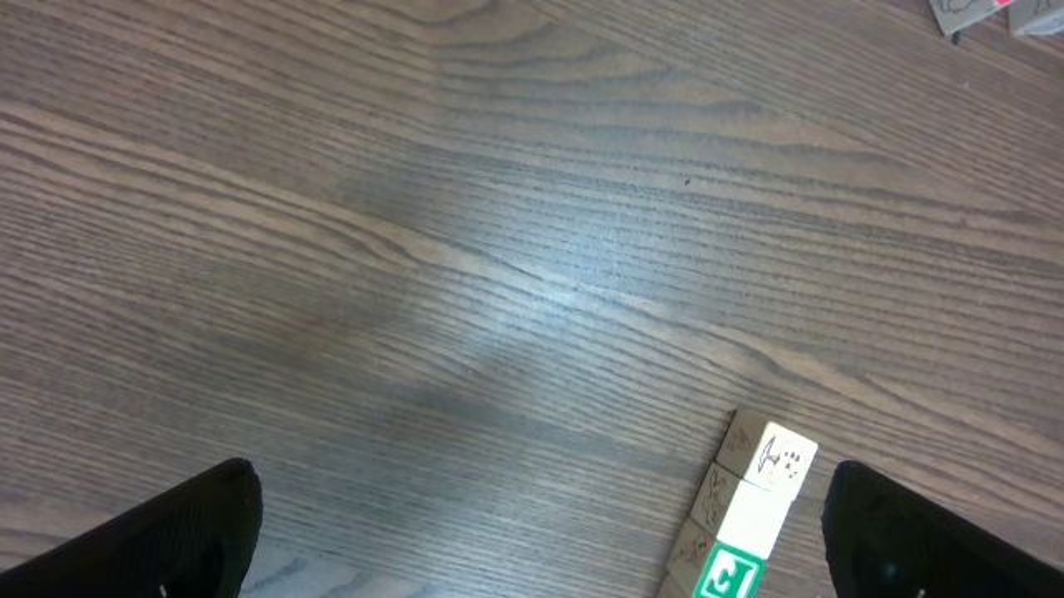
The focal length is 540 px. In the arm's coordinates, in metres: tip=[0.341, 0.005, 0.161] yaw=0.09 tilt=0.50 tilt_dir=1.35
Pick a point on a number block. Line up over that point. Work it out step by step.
Number block: at (767, 454)
Going straight down, the gripper lands at: (472, 376)
Error right in the image ≈ 0.137 m
Error up in the image ≈ -0.034 m
Image right, in the arm's axes = (cos(yaw), sin(yaw)) = (cos(0.09), sin(0.09)) = (0.996, 0.090)
Image up, in the arm's axes = (-sin(yaw), cos(yaw)) = (-0.090, 0.996)
Move = error right × image right + error up × image up = 0.137 × (0.996, 0.090) + (-0.034) × (-0.090, 0.996) = (0.140, -0.022) m
New position = tip + move = (0.341, 0.005) + (0.140, -0.022) = (0.481, -0.017) m
Distance to move = √(0.140² + (-0.022)²) = 0.142 m
Lined up before the move (within 0.02 m)? 0.142 ≥ 0.02, so no
